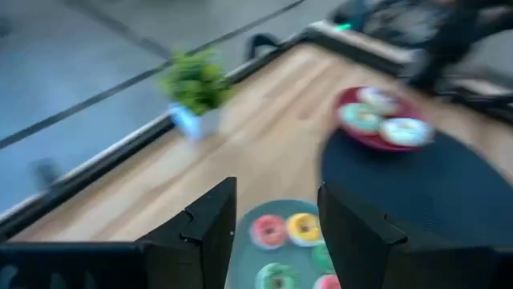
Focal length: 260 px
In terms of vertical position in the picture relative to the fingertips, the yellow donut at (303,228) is further down.
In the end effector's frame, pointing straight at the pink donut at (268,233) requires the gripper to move down.
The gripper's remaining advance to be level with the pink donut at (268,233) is 20.7 centimeters.
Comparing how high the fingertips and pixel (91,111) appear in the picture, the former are lower.
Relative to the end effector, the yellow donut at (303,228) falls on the right.
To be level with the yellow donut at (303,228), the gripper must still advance 21.6 centimeters.
